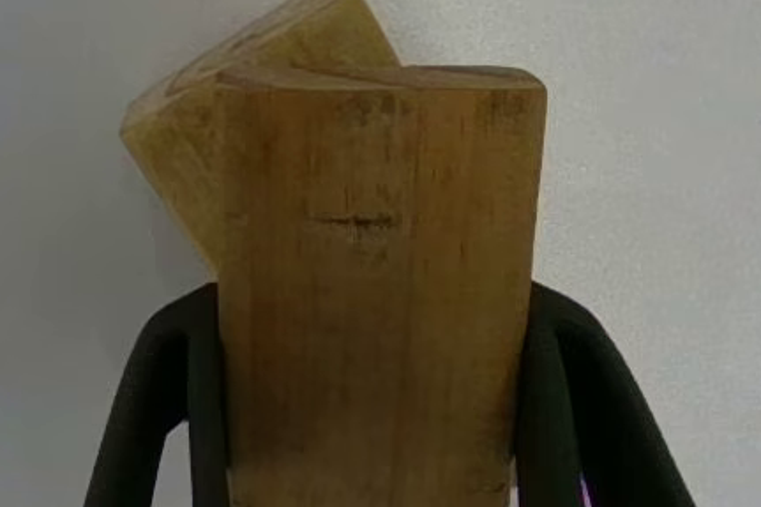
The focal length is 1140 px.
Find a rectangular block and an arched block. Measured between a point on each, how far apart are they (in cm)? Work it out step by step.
Rectangular block: at (375, 370), depth ≈ 12.1 cm
Arched block: at (248, 92), depth ≈ 11.1 cm
Difference in the image plane ≈ 3.0 cm
Depth difference = 12.1 - 11.1 = 1.0 cm
Distance = sqrt(difference in the image plane^2 + depth difference^2) = sqrt(3.0^2 + 1.0^2) = 3.2 cm
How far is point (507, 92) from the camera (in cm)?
11.0
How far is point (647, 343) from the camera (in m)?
0.187
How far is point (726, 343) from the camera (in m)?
0.188
